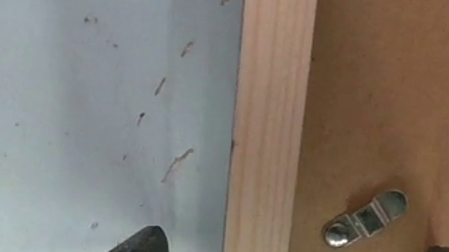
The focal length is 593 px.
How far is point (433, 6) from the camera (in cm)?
13.8
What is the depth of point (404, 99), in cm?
14.5
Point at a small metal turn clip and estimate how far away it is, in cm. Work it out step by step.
Position in the image: (366, 219)
Endpoints: (326, 241), (406, 198)
Span in the image = sqrt((406 - 326)^2 + (241 - 198)^2) = 91 px
Actual span: about 2.3 cm
Depth = focal length * actual span / span in the image = 593 * 2.3 / 91 = 15.0 cm
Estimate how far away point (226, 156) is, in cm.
15.0
